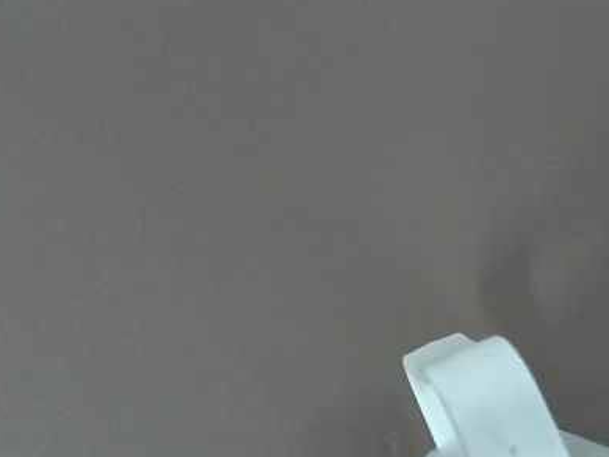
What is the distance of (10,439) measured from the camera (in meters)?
0.26

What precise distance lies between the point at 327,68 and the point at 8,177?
0.11 meters

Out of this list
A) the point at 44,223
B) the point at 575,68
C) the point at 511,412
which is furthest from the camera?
the point at 44,223

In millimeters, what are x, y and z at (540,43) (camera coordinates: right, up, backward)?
(74, 58, -225)

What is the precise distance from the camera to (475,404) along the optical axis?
0.498ft

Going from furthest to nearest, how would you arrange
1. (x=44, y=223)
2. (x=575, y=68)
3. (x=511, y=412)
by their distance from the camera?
1. (x=44, y=223)
2. (x=575, y=68)
3. (x=511, y=412)

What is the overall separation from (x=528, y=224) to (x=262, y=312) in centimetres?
9.2

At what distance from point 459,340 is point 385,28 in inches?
4.06

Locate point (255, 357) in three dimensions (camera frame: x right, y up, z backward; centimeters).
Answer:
(-1.6, -4.4, -24.6)

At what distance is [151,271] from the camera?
247mm

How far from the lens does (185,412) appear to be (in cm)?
25.1

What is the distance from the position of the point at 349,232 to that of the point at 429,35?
0.07 m

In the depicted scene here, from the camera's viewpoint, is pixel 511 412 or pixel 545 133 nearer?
pixel 511 412

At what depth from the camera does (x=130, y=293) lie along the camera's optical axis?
249 mm

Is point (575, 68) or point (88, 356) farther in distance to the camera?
point (88, 356)

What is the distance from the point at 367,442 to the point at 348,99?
115 millimetres

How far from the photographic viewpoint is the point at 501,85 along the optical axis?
22.8 centimetres

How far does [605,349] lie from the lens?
232mm

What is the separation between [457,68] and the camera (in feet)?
0.75

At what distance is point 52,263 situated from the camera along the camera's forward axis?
9.88 inches

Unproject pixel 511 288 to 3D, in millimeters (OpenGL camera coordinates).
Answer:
(68, -20, -234)

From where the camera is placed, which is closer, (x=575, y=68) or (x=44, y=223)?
(x=575, y=68)

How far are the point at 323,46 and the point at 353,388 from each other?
0.371ft
